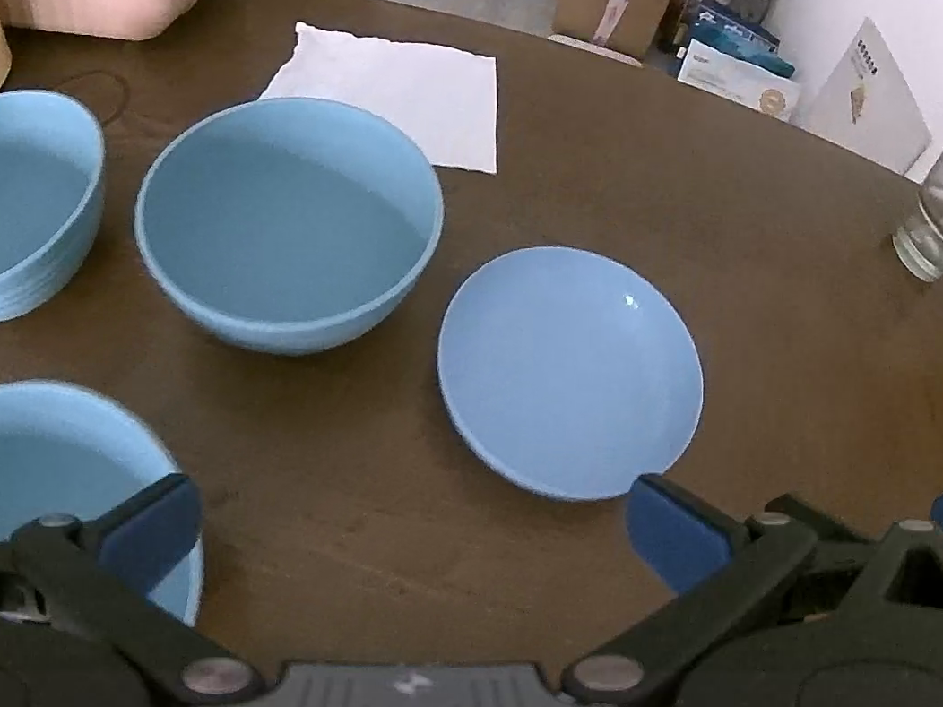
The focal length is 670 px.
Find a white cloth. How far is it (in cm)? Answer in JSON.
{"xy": [402, 90], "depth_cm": 47.2}
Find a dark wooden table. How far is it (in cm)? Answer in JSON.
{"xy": [733, 220], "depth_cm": 44.9}
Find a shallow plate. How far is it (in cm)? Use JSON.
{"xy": [569, 373], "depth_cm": 35.8}
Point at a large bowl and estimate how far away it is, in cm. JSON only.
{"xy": [289, 225], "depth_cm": 37.7}
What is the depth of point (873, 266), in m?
0.45
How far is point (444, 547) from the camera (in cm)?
30.6
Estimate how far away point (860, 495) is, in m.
0.34
